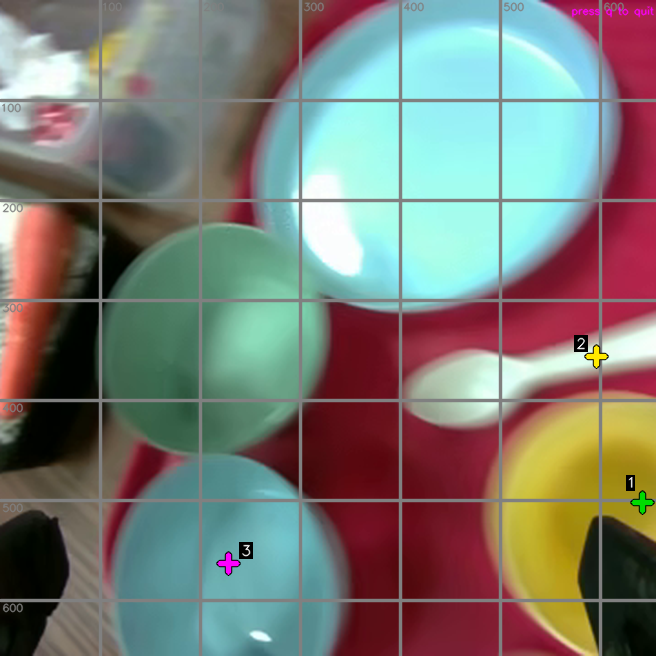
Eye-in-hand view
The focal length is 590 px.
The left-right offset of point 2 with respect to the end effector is 0.12 metres to the right.
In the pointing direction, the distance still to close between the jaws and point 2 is 0.16 metres.
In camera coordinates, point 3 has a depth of 0.32 metres.
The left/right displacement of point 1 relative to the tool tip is 0.13 metres to the right.
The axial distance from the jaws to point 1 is 0.11 metres.
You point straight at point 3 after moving 0.05 metres to the left and 0.18 metres down.
